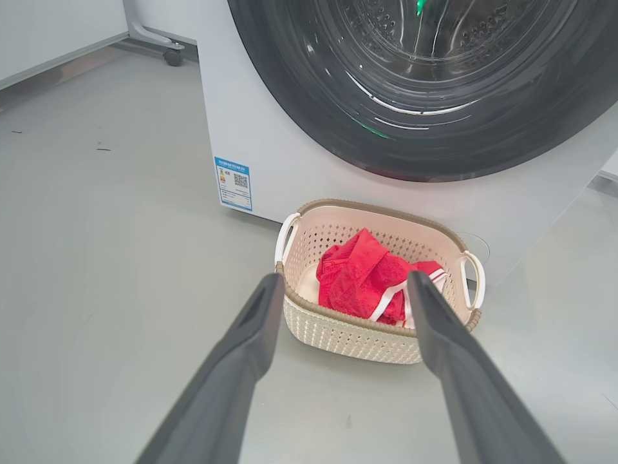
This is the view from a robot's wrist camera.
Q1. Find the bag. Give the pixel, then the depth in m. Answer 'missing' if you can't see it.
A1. missing

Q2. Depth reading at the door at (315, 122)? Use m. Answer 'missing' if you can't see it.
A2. ~0.452 m.

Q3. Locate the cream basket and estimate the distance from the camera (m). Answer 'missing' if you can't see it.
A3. (347, 338), 0.434 m

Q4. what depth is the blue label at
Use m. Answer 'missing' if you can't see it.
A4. ~0.609 m.

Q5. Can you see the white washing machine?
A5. Yes.

